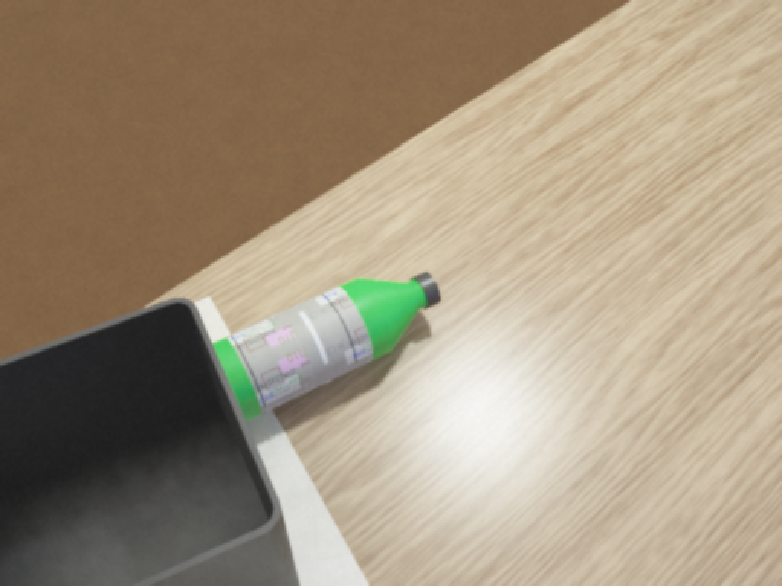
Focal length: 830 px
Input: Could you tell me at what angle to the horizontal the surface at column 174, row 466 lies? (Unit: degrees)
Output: 0
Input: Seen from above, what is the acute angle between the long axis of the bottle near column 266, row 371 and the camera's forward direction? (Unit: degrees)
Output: 58
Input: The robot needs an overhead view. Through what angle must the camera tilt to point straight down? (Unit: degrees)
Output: 35
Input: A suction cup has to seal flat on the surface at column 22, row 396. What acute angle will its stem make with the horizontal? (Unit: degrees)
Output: 0
